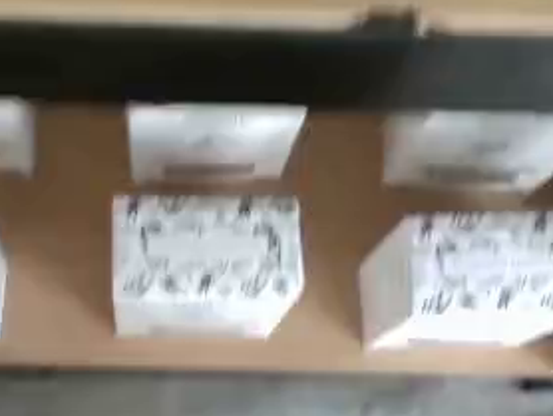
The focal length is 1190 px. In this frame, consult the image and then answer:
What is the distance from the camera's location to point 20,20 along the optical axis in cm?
31.4

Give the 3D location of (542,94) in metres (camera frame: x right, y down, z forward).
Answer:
(0.075, -0.032, 0.353)

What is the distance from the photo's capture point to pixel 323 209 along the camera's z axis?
3.183ft

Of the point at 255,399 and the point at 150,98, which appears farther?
the point at 255,399

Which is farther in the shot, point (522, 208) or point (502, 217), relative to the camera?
point (522, 208)

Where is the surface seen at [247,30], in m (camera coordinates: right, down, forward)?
(-0.008, -0.046, 0.319)

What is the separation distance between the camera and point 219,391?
100.5 centimetres

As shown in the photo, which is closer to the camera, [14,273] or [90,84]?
[90,84]

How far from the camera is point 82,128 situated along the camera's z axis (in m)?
0.971

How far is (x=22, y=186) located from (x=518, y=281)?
1.305 ft

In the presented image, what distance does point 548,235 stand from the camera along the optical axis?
31.61 inches

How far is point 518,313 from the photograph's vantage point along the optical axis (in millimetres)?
797

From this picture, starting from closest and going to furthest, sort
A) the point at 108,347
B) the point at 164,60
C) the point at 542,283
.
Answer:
the point at 164,60, the point at 542,283, the point at 108,347

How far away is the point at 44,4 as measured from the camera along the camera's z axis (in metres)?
0.300

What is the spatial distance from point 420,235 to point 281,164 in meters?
0.178

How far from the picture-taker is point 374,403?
3.336 ft

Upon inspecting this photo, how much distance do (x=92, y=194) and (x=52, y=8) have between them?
0.664 meters

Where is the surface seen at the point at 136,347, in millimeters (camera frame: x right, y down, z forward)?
(-110, 109, 932)

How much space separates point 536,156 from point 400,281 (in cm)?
16.9

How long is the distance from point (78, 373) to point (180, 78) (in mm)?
689

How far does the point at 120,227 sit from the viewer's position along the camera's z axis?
30.19 inches

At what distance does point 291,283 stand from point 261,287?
0.065 feet

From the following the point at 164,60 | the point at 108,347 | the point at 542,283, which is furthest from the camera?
the point at 108,347
